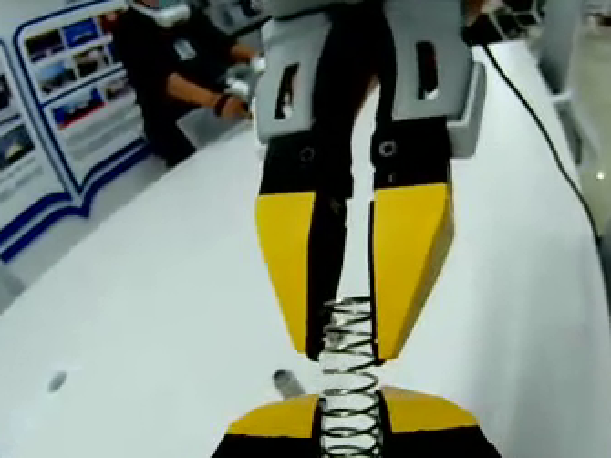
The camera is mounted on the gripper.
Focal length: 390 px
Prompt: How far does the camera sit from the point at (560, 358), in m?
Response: Approximately 0.220 m.

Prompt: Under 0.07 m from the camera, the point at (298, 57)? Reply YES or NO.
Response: NO

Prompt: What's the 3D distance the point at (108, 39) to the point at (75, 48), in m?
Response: About 0.271 m apart.

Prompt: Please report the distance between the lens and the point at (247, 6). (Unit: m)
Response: 2.225 m.

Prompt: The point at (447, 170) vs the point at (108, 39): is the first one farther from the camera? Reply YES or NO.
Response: NO

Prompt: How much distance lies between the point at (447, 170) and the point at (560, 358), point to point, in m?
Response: approx 0.214 m

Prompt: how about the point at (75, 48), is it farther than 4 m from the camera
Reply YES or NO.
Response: NO

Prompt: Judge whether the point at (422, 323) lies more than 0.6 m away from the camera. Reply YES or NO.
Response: NO

